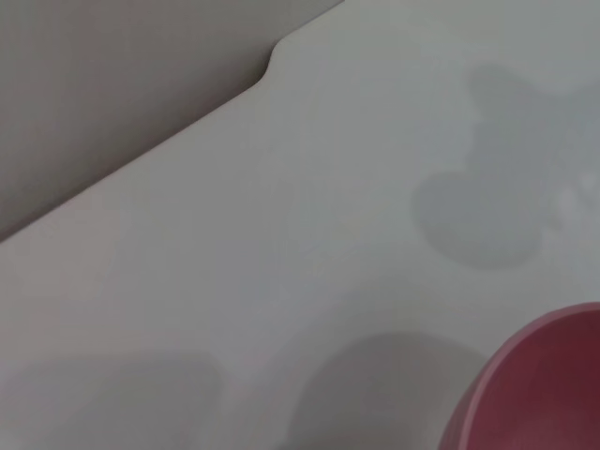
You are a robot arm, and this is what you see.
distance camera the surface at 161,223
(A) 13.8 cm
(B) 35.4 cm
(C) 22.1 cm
(B) 35.4 cm
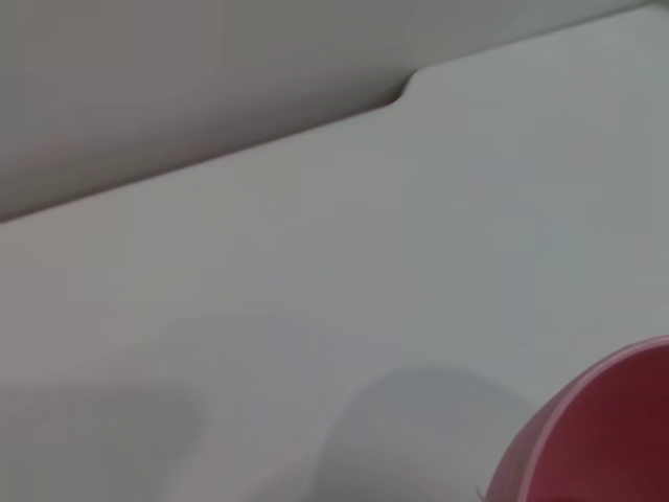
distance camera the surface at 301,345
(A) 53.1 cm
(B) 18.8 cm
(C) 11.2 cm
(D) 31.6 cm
(D) 31.6 cm
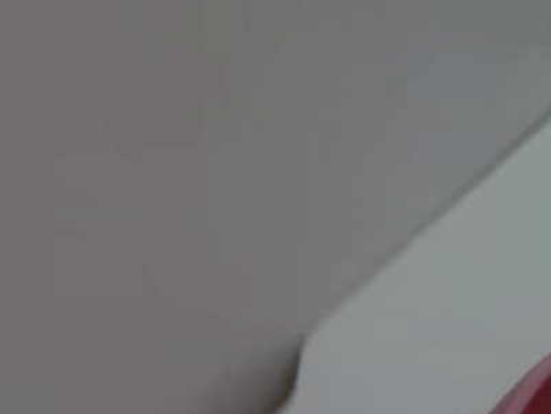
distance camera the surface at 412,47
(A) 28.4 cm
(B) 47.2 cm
(B) 47.2 cm
